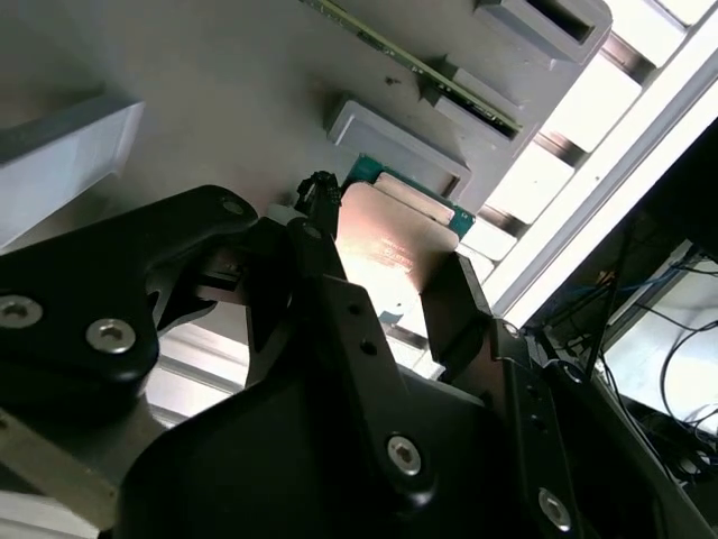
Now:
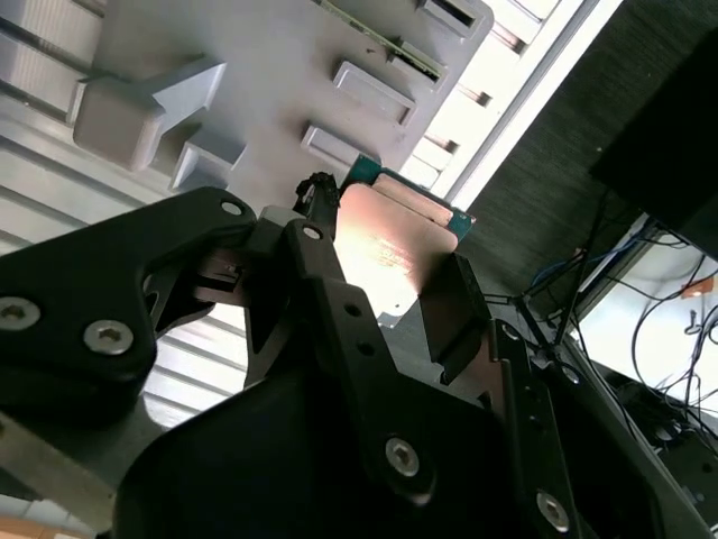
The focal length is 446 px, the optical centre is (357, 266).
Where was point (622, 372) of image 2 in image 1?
[647, 404]
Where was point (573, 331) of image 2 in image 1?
[597, 362]
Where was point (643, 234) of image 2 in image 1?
[684, 263]
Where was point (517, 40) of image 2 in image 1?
[639, 60]
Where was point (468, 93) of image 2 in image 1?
[546, 144]
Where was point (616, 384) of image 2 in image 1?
[640, 414]
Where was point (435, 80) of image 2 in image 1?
[512, 135]
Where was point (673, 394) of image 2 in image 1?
[704, 428]
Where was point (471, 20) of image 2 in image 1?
[587, 30]
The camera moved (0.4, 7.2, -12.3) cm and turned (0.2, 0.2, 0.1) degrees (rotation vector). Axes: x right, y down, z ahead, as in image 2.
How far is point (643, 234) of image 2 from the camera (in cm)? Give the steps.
In image 1: (684, 263)
Lens distortion: small
Corrected for the turn = (684, 263) rotated by (-0.2, -0.2, -0.1) degrees = (682, 264)
Parallax in x = 682 - 643 = 39 px
Pixels from centre = 682 - 357 = 325 px
Depth = (focal length × move right - pixels from centre × move ahead) / parallax = (446 × 0.4 - 325 × (-12.3)) / 39 = (178.4 - (-3997.5)) / 39 = 4175.9 / 39 = 107.1 cm
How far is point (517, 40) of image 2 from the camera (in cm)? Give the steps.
In image 1: (639, 60)
Lens distortion: small
Corrected for the turn = (639, 60) rotated by (-0.2, -0.2, -0.1) degrees = (636, 62)
Parallax in x = 636 - 517 = 119 px
Pixels from centre = 636 - 357 = 279 px
Depth = (focal length × move right - pixels from centre × move ahead) / parallax = (446 × 0.4 - 279 × (-12.3)) / 119 = (178.4 - (-3431.7)) / 119 = 3610.1 / 119 = 30.3 cm
